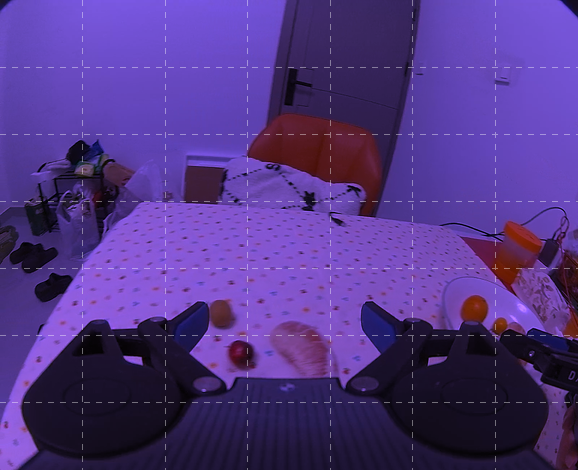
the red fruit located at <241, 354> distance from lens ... 21.4 centimetres
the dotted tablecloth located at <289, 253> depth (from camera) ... 39.3 centimetres
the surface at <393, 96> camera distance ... 148.9 centimetres
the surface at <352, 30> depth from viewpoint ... 123.4 centimetres
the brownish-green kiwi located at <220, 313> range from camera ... 25.1 centimetres
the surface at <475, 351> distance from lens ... 7.7 centimetres
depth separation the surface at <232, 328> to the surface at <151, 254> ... 8.0 centimetres
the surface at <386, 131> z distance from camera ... 161.1 centimetres
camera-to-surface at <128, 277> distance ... 29.0 centimetres
